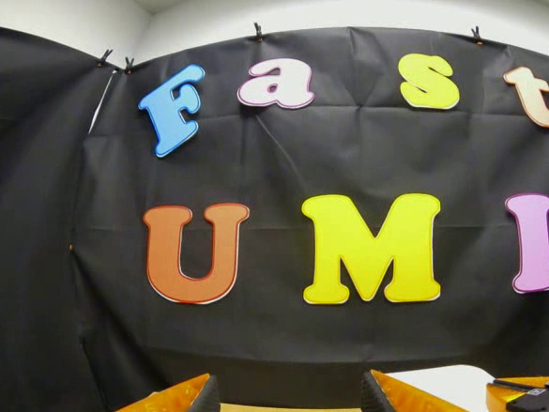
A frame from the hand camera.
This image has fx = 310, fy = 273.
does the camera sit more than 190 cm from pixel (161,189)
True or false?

false

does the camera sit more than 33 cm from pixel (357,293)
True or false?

true

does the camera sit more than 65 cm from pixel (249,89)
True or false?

true

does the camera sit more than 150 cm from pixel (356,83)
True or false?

false

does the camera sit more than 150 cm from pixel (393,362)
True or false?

false

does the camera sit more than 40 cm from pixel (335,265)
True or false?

true

